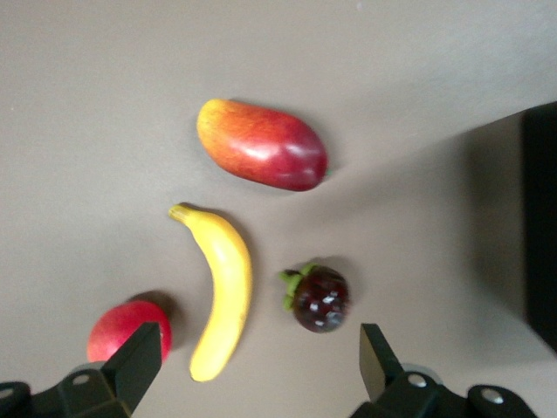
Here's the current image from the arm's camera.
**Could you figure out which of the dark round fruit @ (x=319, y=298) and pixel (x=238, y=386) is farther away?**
pixel (x=238, y=386)

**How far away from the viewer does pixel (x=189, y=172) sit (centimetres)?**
34

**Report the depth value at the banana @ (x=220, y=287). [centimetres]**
32

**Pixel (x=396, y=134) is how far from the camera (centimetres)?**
32

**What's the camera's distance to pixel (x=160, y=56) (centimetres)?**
32

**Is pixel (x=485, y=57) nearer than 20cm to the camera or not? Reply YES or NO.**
NO

